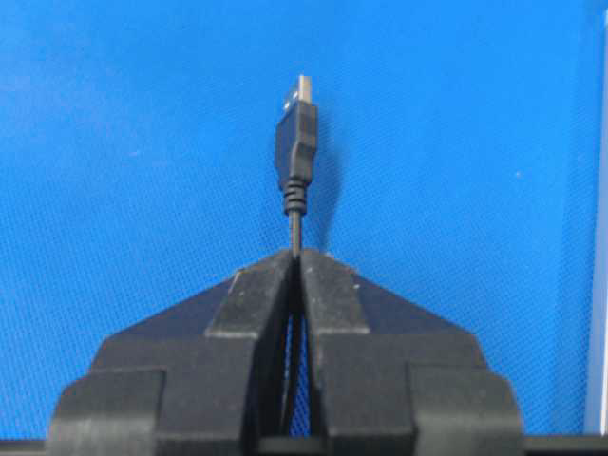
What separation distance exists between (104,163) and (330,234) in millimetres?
72

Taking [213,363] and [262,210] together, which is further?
[262,210]

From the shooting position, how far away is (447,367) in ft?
0.280

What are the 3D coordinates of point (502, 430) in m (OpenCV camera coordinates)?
(0.025, 0.024, 0.078)

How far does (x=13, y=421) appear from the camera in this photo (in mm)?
153

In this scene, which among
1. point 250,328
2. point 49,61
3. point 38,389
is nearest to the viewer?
point 250,328

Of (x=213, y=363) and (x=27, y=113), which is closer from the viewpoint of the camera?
(x=213, y=363)

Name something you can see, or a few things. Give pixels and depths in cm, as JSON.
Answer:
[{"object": "dark plug", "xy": [296, 133], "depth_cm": 15.6}]

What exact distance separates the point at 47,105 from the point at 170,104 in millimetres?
39

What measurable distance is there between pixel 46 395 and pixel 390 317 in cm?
9.9

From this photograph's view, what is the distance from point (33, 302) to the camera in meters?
0.167

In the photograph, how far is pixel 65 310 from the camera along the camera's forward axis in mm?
167

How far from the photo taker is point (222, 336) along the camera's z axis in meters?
0.097

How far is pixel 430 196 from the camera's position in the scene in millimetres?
191

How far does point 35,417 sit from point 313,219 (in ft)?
0.299

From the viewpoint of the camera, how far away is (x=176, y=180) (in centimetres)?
18.7

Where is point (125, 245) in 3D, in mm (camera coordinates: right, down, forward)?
(-50, 3, 176)

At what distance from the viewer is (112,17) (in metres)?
0.215
